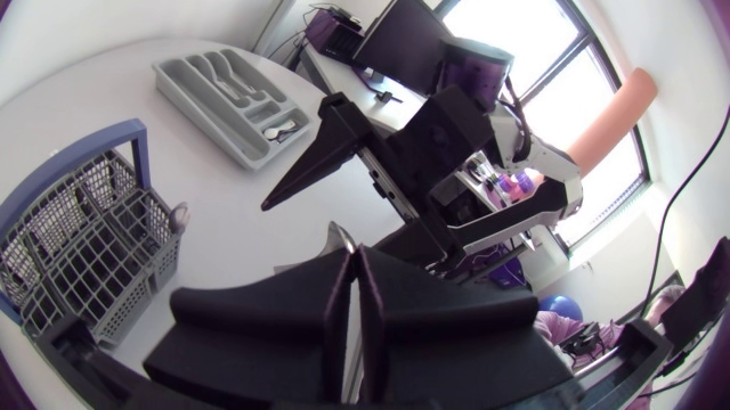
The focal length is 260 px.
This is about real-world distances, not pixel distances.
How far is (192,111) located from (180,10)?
503 millimetres

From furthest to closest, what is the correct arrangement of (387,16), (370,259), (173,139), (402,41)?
(402,41)
(387,16)
(173,139)
(370,259)

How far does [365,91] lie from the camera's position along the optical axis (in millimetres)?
1240

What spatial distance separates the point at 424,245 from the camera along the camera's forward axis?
166mm

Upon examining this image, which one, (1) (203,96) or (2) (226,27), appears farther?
(2) (226,27)

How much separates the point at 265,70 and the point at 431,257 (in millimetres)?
830

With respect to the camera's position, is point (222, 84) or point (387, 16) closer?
point (222, 84)

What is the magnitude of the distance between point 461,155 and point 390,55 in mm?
1237

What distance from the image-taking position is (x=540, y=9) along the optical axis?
1.50 meters

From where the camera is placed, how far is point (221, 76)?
0.59 metres

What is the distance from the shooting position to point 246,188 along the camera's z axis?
1.469ft

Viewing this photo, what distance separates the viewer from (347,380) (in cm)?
30.9

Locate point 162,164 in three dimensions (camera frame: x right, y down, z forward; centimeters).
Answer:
(-33.0, -3.7, 35.6)

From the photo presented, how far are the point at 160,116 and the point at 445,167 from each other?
529 mm

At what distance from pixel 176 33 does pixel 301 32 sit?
811 millimetres

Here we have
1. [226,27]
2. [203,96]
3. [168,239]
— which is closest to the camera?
[168,239]

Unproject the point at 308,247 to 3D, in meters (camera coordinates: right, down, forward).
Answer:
(-0.082, 0.111, 0.451)

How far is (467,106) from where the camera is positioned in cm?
14.2

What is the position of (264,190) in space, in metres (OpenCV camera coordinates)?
(-0.171, 0.009, 0.470)

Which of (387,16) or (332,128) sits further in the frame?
(387,16)

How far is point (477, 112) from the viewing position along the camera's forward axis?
143mm

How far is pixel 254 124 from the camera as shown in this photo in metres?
0.51

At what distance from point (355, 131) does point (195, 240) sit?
0.30 metres
